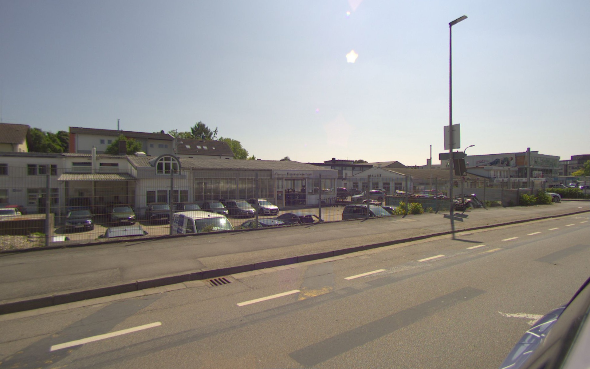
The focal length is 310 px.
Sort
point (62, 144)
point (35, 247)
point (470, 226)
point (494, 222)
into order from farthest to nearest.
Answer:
point (62, 144)
point (494, 222)
point (470, 226)
point (35, 247)

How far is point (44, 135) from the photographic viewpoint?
63869 millimetres

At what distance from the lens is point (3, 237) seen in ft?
24.1

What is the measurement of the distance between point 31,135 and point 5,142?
41.6 feet

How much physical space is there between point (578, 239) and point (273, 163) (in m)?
37.0

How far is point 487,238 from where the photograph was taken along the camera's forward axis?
8.81 meters

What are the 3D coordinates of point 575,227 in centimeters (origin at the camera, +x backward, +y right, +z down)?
(-1108, 1034, 161)

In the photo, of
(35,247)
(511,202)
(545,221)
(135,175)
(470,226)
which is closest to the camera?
(35,247)

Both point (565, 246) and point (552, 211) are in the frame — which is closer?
point (565, 246)

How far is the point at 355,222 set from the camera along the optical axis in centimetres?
1075

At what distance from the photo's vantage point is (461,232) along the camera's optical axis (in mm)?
9873

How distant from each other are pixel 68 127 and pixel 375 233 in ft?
226

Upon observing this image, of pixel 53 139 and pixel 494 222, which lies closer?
pixel 494 222

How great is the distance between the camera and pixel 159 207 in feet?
25.1

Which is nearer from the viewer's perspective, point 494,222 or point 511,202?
point 494,222

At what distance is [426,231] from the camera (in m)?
9.53

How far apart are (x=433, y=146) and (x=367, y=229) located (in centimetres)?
2558

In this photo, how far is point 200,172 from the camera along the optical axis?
3202 centimetres

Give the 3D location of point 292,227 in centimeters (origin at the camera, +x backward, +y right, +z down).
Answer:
(-968, 4, 142)

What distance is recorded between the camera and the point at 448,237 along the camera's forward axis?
30.1 ft

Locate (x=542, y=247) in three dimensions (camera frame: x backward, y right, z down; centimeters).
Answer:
(-744, 613, 155)

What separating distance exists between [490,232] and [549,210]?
37.8ft

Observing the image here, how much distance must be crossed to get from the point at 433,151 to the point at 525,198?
11.7 metres
